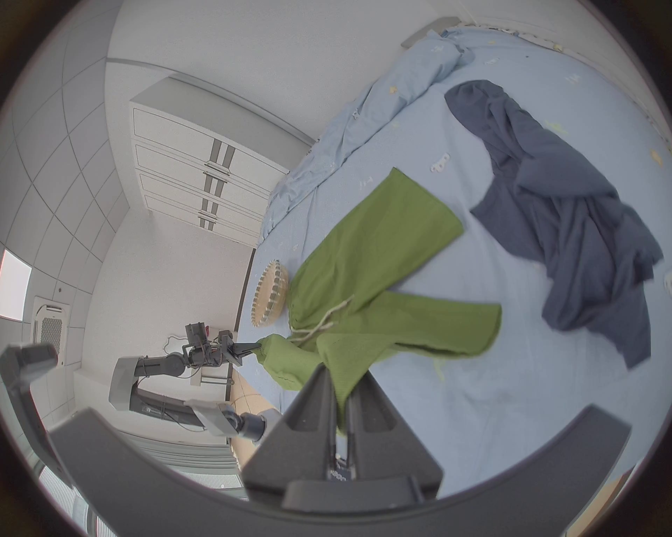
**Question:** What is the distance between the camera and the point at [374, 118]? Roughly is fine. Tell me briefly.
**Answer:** From where the picture was taken, the point at [374, 118] is about 20in away.

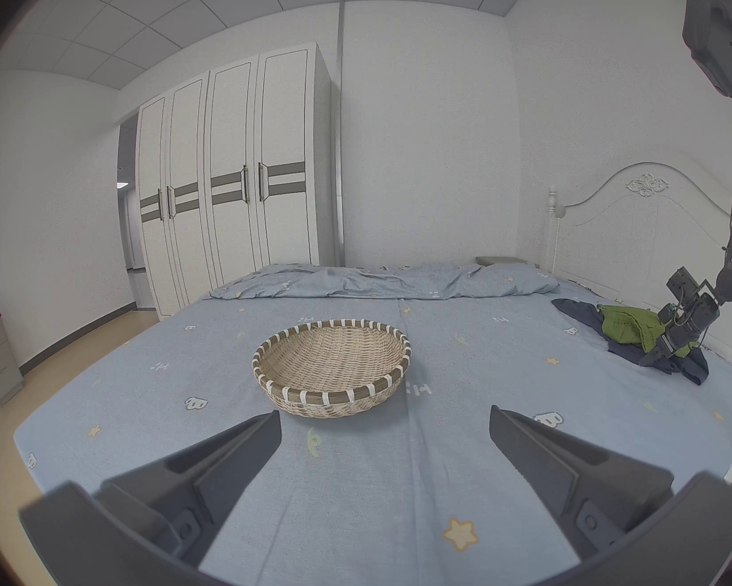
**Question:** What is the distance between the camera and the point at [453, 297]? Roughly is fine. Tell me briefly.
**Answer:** From where the picture was taken, the point at [453, 297] is about 34in away.

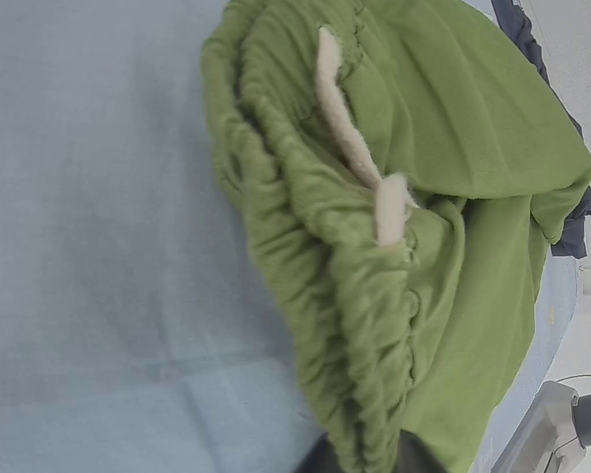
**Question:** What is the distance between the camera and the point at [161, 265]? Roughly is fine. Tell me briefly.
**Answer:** From where the picture was taken, the point at [161, 265] is about 3in away.

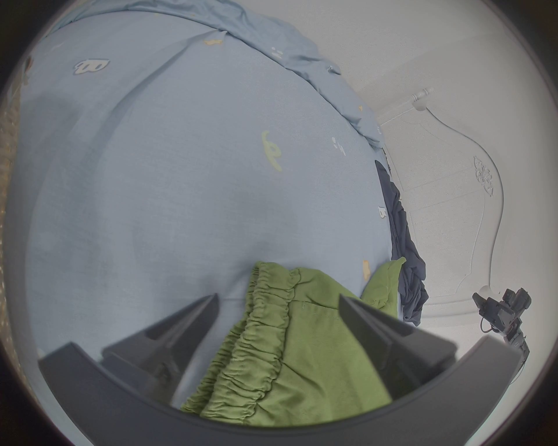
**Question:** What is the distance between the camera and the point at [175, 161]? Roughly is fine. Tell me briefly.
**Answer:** From where the picture was taken, the point at [175, 161] is about 3in away.

